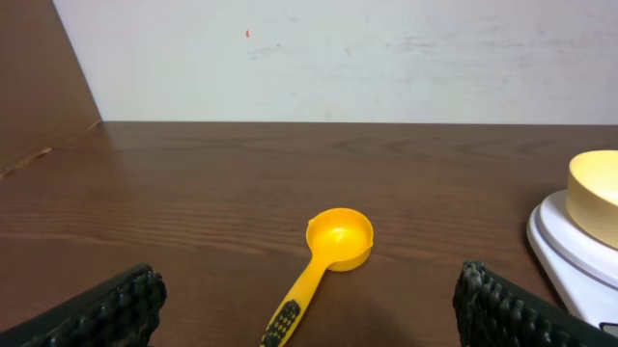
Which way — left or right — should the gripper slide to line up with the yellow measuring spoon at (x=340, y=229)?
A. right B. left
-> A
To bring the yellow measuring spoon at (x=340, y=229) to the scale at (x=577, y=259), is the motion to the right or to the left in the image?
A. left B. right
-> B
